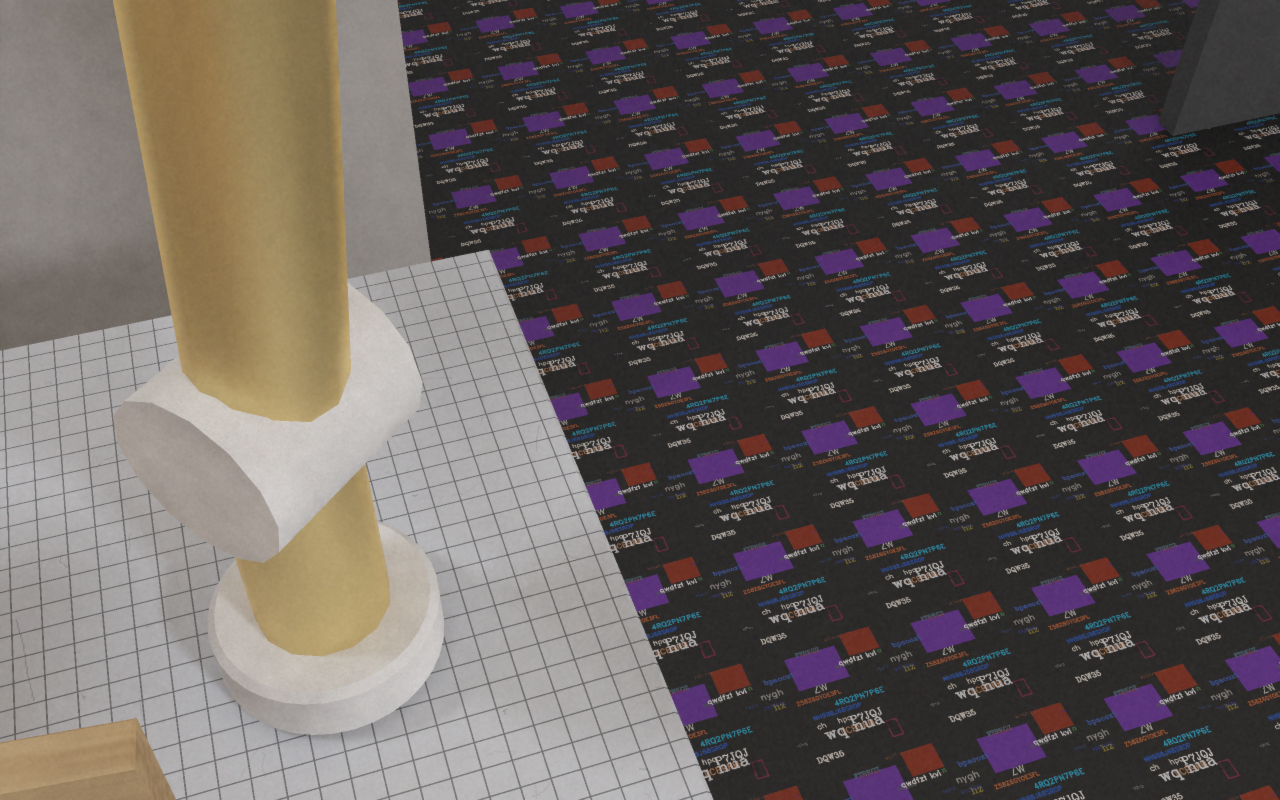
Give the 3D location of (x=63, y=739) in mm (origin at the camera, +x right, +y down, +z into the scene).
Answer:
(-137, 81, 328)

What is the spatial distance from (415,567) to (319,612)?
69 millimetres

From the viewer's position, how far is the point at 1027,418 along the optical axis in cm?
178.9

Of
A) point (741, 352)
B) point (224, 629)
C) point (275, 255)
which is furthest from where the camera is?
point (741, 352)

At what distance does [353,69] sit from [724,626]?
747mm

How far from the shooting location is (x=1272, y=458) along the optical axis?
174.5cm

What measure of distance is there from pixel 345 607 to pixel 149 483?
4.24 inches

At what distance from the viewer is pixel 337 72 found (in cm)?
43.5

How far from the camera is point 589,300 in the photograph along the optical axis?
76.25 inches

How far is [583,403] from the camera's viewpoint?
70.81 inches

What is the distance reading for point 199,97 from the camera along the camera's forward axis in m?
0.405

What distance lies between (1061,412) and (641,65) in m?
0.974

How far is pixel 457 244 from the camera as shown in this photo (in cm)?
201.8

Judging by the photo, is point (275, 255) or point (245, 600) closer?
point (275, 255)

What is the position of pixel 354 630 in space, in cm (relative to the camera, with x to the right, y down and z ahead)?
(-13.2, 10.7, 63.9)

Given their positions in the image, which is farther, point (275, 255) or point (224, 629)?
point (224, 629)

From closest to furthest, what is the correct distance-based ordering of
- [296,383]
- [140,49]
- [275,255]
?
1. [140,49]
2. [275,255]
3. [296,383]

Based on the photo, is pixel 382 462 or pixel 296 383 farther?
pixel 382 462

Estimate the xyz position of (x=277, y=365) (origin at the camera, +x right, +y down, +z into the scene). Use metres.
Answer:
(-0.132, -0.013, 0.500)

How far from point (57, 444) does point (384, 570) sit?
249mm

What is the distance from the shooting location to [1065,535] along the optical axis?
165.6 cm

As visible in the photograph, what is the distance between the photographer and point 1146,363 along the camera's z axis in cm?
186.2

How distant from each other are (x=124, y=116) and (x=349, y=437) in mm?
697
